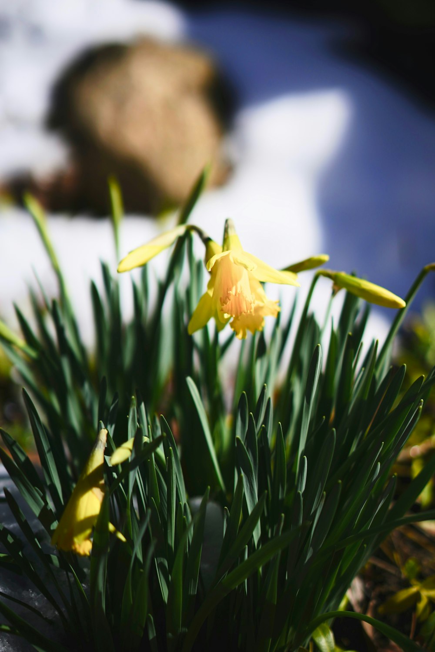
End to end, the daffodil trumpet at [84, 505] spans about 6.5 centimetres.
The width across the daffodil trumpet at [84, 505] works out to 3.5 centimetres.
